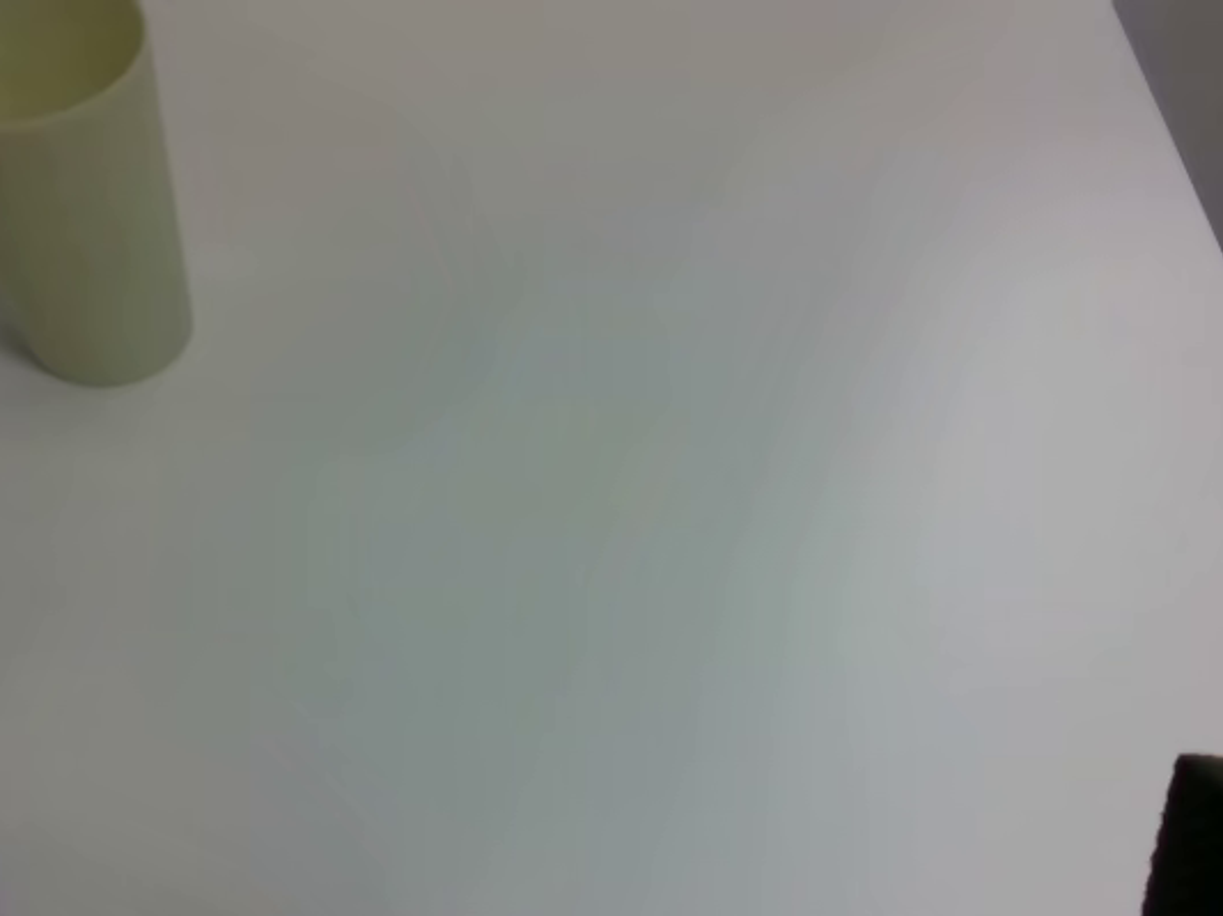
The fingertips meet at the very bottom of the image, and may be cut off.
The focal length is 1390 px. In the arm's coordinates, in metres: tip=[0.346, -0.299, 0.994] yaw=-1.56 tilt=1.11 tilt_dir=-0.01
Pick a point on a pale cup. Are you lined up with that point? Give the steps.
Pale cup: pixel (40, 196)
Where the gripper would land if it went straight down: below the picture
Gap right in the picture ~ -0.127 m
Gap up in the picture ~ 0.269 m
Picture right, in the arm's axes = (cos(yaw), sin(yaw)) = (cos(-1.56), sin(-1.56)) = (0.011, -1.000)
Picture up, in the arm's axes = (-sin(yaw), cos(yaw)) = (1.000, 0.011)
Move = gap right * picture right + gap up * picture up = -0.127 * (0.011, -1.000) + 0.269 * (1.000, 0.011) = (0.268, 0.130) m
Target = tip + move = (0.346, -0.299) + (0.268, 0.130) = (0.614, -0.169) m
Distance to move = sqrt(0.268**2 + 0.130**2) = 0.298 m
Lined up (within 0.02 m)? 0.298 >= 0.02, so no
